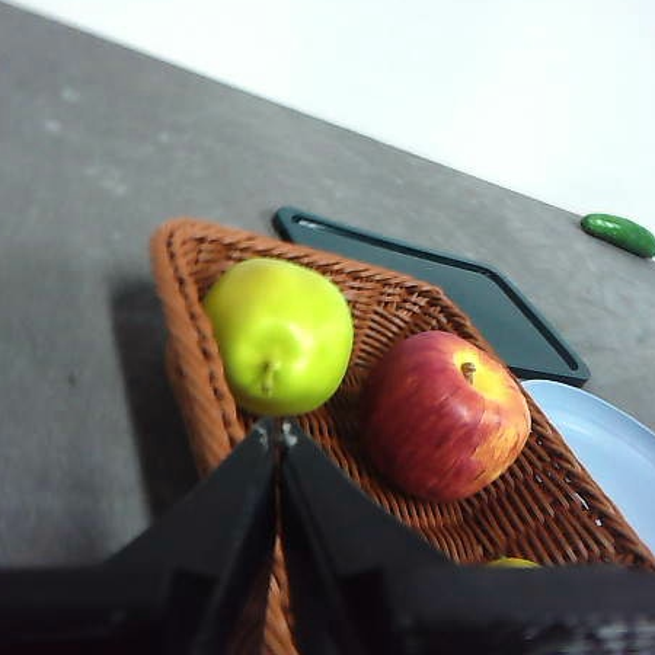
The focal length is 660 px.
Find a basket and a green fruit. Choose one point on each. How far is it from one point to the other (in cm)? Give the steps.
Basket: at (543, 513), depth ~ 30.6 cm
Green fruit: at (281, 316), depth ~ 26.5 cm
Offset across the image ~ 15.2 cm
Depth offset = 30.6 - 26.5 = 4.1 cm
Straight-line distance = sqrt(offset across the image**2 + depth offset**2) = sqrt(15.2**2 + 4.1**2) = 15.7 cm
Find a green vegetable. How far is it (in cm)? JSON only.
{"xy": [620, 232], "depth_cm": 105.3}
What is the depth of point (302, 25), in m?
0.769
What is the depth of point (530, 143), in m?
0.973
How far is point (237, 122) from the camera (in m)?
0.687
